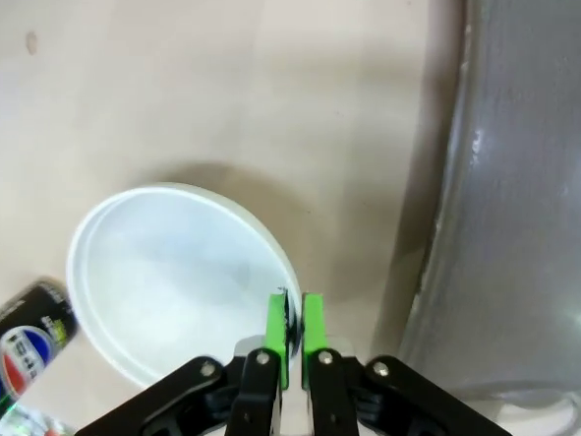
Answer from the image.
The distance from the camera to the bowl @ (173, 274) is 16.7 cm.
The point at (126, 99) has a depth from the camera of 16.7 cm.
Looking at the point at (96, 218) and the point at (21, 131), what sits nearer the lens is the point at (96, 218).
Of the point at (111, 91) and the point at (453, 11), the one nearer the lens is the point at (453, 11).
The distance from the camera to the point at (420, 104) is 15.3 cm.
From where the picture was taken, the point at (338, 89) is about 15.5 cm away.
